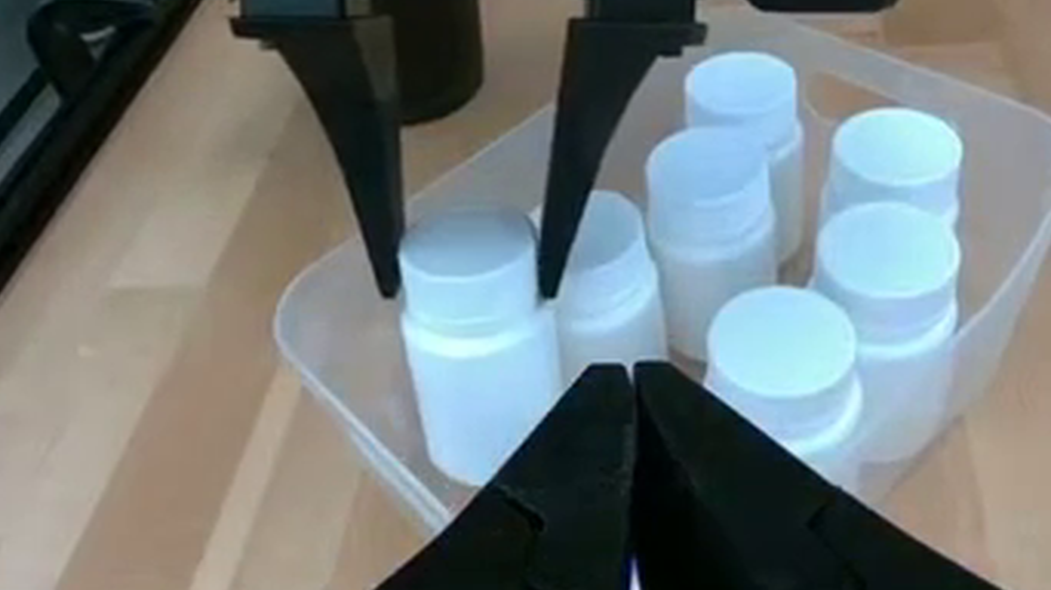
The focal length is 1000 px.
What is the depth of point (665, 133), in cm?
36.4
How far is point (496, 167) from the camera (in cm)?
30.9
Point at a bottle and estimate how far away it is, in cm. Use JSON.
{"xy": [480, 339], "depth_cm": 25.0}
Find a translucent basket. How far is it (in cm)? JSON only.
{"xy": [336, 330], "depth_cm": 29.4}
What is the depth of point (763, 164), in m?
0.29
